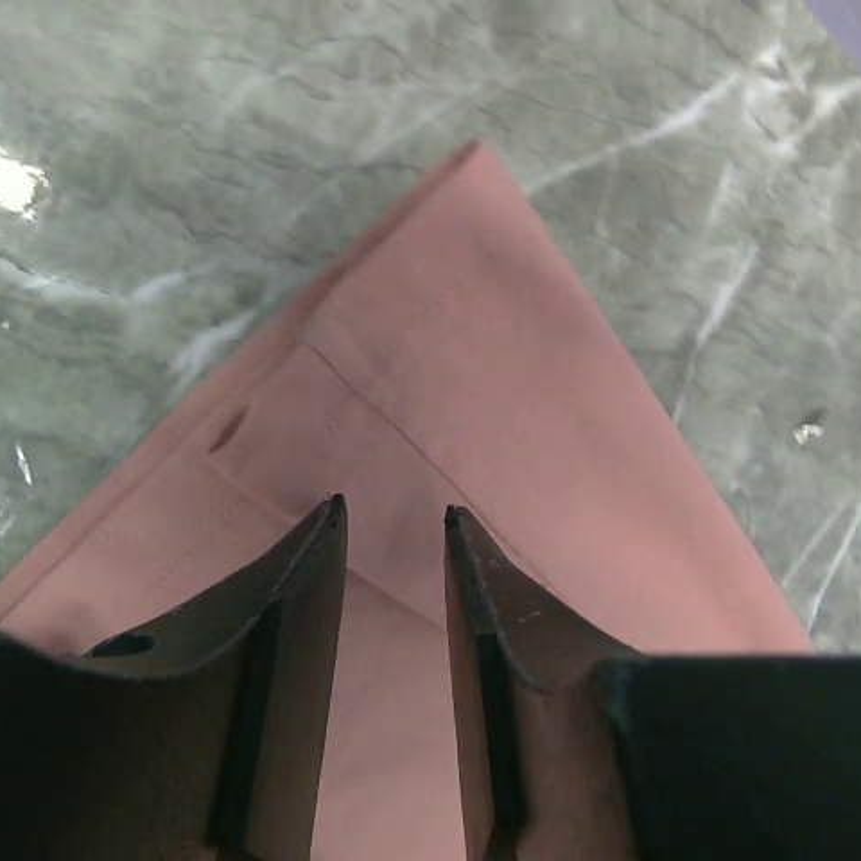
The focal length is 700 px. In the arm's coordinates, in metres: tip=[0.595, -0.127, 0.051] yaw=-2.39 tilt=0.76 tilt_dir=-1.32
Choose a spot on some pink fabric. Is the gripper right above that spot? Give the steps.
Pink fabric: at (447, 368)
Spot straight below the gripper: (361, 489)
Offset right in the picture ≈ 0.022 m
Offset up in the picture ≈ 0.028 m
Picture right, in the arm's axes = (cos(yaw), sin(yaw)) = (cos(-2.39), sin(-2.39)) = (-0.731, -0.683)
Picture up, in the arm's axes = (-sin(yaw), cos(yaw)) = (0.683, -0.731)
Move = offset right · picture right + offset up · picture up = 0.022 · (-0.731, -0.683) + 0.028 · (0.683, -0.731) = (0.003, -0.035) m
New position = tip + move = (0.595, -0.127) + (0.003, -0.035) = (0.598, -0.162) m
Distance to move = √(0.003² + (-0.035)²) = 0.035 m
Lined up (within 0.02 m)? 0.035 ≥ 0.02, so no
